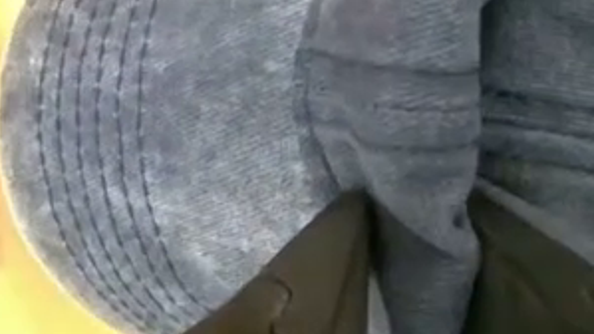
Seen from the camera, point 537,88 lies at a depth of 9.1 centimetres.
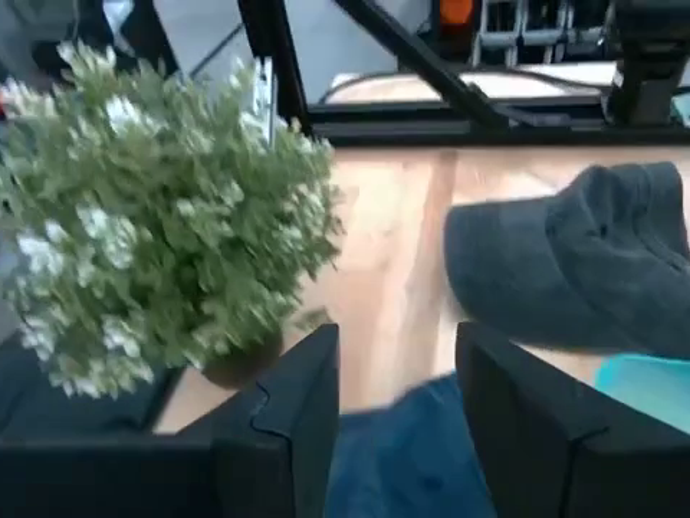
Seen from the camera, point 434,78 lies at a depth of 46.5 centimetres.
